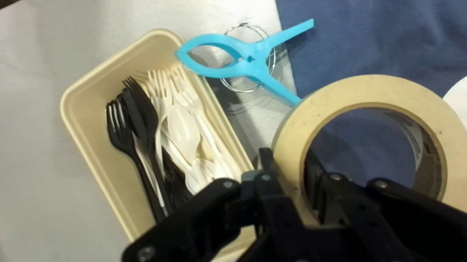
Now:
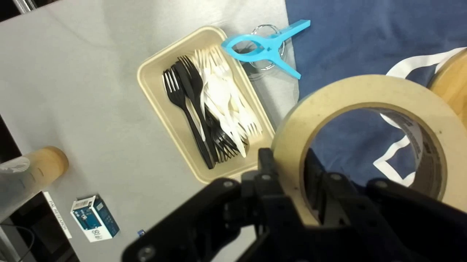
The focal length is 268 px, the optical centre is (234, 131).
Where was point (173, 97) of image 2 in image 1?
[118, 139]
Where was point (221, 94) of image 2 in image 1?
[187, 135]
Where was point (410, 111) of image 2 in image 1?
moved
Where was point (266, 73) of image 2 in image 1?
[252, 103]
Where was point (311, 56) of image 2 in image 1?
[319, 75]
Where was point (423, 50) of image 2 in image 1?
out of view
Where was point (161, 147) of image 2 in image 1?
[107, 214]
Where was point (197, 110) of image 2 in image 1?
[151, 158]
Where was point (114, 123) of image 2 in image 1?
[45, 178]
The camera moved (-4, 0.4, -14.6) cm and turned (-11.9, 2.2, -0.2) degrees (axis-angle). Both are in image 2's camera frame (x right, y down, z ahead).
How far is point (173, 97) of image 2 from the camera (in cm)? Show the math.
Match in image 1: (118, 139)
Lens distortion: small
Corrected for the turn = (118, 139) rotated by (11.9, -2.2, 0.2) degrees = (104, 82)
Parallax in x = 104 − 173 = -69 px
Pixels from centre = 104 − 234 = -130 px
Depth = (focal length × move right − pixels from centre × move ahead) / parallax = (268 × (-4) − (-130) × (-14.6)) / (-69) = (-1072 − 1898) / (-69) = -2970 / (-69) = 43.0 cm
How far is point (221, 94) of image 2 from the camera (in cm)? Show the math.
Match in image 1: (187, 135)
Lens distortion: small
Corrected for the turn = (187, 135) rotated by (11.9, -2.2, 0.2) degrees = (175, 78)
Parallax in x = 175 − 221 = -46 px
Pixels from centre = 175 − 234 = -59 px
Depth = (focal length × move right − pixels from centre × move ahead) / parallax = (268 × (-4) − (-59) × (-14.6)) / (-46) = (-1072 − 861.4) / (-46) = -1933.4 / (-46) = 42.0 cm
